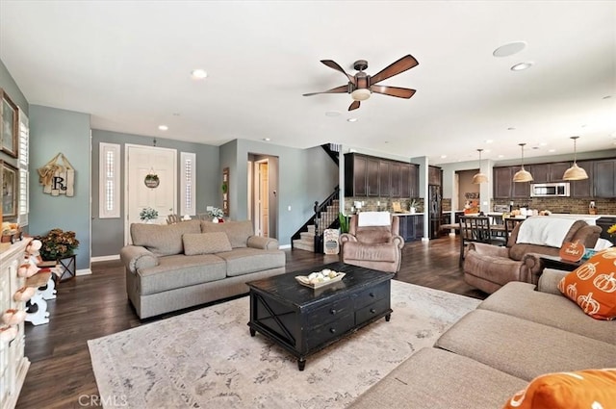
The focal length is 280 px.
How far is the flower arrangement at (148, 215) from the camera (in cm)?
500.0
